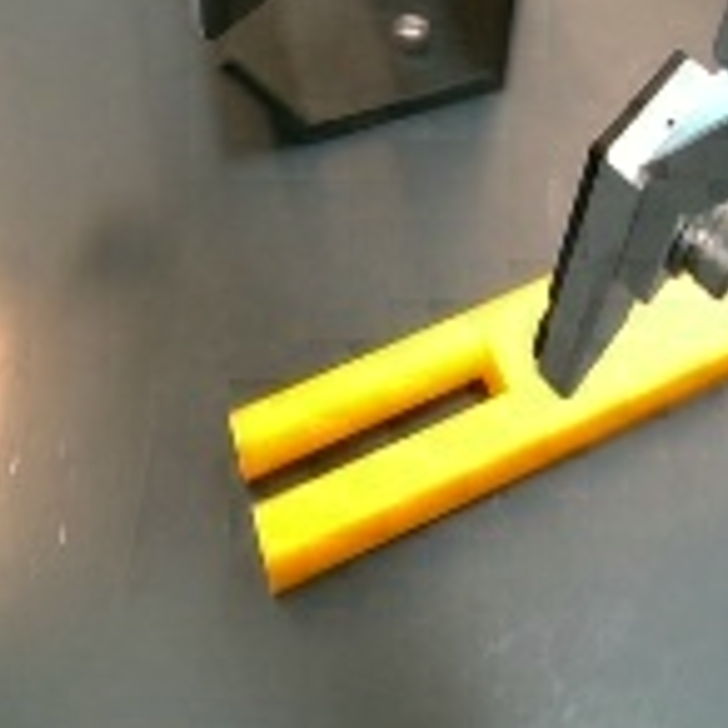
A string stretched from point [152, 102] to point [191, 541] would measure 13.8 centimetres.
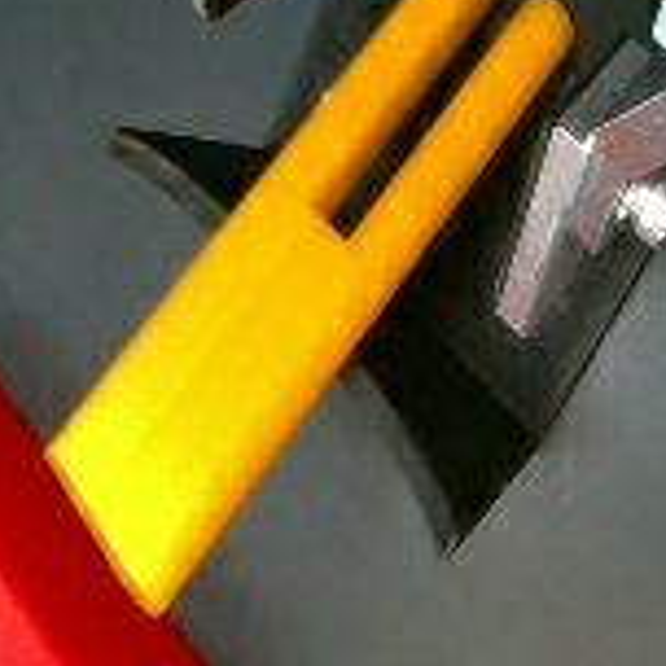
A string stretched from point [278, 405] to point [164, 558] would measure 3.5 centimetres.
